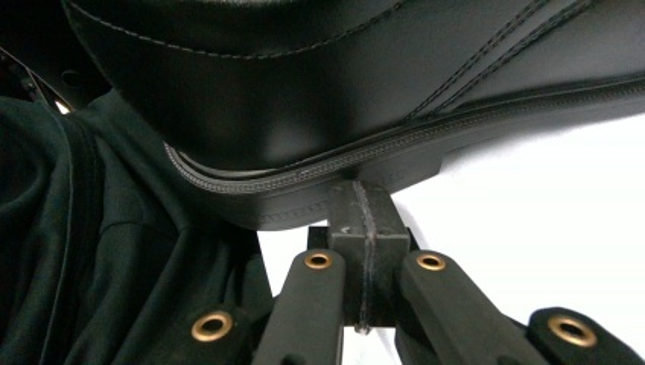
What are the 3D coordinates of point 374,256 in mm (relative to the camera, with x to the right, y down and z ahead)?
(13, 18, 80)

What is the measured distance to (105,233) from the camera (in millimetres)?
214

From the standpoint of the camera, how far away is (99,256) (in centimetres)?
20.5

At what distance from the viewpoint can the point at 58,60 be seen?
15.56 inches

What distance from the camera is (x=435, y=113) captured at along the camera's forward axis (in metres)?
0.13

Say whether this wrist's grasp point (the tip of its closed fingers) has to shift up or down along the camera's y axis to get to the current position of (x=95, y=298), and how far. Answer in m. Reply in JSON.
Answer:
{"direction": "down", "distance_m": 0.063}

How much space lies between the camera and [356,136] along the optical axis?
12.9 cm

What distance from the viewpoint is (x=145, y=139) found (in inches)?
10.95

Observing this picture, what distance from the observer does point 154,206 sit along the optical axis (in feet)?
0.79

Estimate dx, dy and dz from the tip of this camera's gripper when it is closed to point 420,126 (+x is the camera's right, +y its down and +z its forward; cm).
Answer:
(3.0, -2.8, 1.7)

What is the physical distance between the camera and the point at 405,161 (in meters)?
0.14

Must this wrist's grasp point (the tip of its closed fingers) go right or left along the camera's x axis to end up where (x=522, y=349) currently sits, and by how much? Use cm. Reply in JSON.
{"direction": "right", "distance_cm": 2.1}

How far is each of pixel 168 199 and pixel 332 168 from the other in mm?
166

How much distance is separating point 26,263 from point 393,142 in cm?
21.4

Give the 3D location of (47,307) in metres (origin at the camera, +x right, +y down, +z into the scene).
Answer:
(-0.150, 0.069, 0.179)

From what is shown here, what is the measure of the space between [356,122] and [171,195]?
6.98 inches

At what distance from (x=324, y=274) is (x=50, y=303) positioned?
7.67 inches

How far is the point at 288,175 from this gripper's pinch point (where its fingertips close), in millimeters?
33

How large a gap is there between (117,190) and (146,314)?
0.297 ft

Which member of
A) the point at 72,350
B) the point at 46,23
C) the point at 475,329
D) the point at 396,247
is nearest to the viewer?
the point at 475,329

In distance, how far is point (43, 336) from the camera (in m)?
0.17

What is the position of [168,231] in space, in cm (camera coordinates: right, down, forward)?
(-10.9, 3.5, 23.3)

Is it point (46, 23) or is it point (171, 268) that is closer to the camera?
point (171, 268)

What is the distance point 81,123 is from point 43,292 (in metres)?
0.16

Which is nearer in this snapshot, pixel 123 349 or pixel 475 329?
pixel 475 329

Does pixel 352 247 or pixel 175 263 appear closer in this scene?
pixel 352 247

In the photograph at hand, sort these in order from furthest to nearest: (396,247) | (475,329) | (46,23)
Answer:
1. (46,23)
2. (396,247)
3. (475,329)
